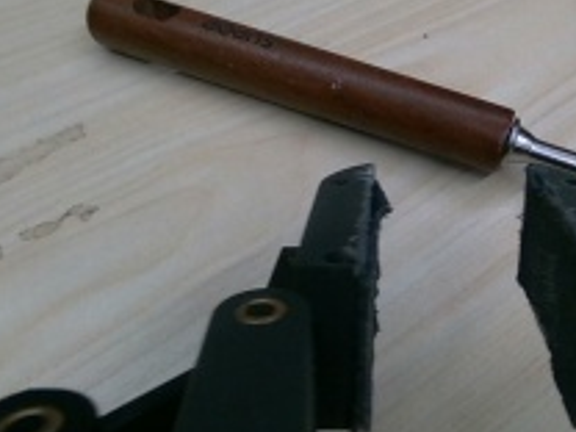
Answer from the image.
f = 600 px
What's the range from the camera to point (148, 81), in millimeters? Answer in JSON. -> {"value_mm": 186}
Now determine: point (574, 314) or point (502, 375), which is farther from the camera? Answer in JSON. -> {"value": "point (502, 375)"}
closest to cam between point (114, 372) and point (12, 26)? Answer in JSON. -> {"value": "point (114, 372)"}
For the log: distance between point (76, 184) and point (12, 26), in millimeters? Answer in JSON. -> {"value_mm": 67}
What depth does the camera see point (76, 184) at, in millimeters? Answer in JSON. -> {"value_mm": 170}
